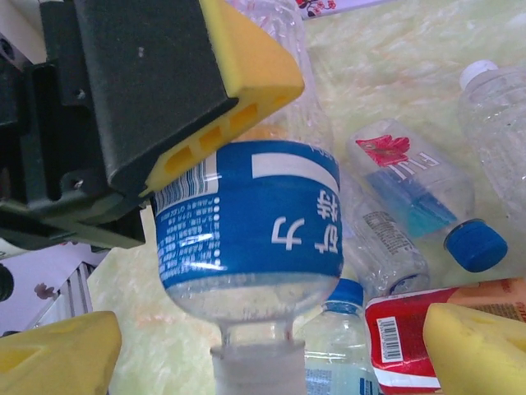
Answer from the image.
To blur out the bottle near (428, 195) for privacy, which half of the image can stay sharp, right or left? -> left
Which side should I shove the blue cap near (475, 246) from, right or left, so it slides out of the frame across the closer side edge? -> left
